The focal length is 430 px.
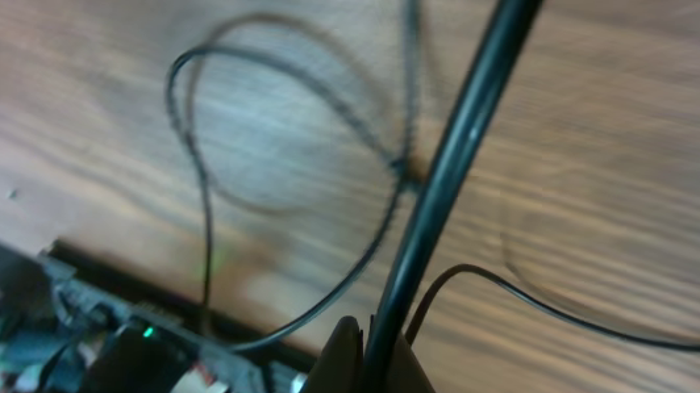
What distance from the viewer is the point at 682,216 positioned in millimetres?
147

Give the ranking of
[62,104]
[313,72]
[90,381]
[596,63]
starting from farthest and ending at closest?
[90,381] > [62,104] > [313,72] > [596,63]

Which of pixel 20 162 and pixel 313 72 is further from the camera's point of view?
pixel 20 162

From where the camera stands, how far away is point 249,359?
331 mm

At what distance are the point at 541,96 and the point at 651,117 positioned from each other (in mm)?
35

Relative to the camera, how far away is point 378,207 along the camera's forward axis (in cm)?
20.8

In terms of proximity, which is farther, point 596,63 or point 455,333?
point 455,333

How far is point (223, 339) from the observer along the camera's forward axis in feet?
1.15

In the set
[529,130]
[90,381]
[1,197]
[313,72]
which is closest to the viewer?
[529,130]

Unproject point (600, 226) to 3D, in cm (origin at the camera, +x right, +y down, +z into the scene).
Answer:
(9.9, 1.2, 16.3)

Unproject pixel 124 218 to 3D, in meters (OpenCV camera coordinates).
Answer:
(-0.169, 0.017, 0.329)

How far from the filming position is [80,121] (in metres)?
0.27

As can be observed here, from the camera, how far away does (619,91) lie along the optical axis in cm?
13.1

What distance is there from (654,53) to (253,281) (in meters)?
0.26

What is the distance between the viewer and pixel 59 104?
27.0 centimetres

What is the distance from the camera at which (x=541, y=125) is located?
0.15 m

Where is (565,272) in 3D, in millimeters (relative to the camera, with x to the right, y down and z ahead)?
(95, 34, 184)

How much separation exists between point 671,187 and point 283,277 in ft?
0.72

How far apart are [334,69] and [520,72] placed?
0.07 metres

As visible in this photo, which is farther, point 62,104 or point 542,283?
point 62,104

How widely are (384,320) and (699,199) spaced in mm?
130

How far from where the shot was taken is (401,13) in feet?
0.48

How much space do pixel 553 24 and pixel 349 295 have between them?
19.0 cm
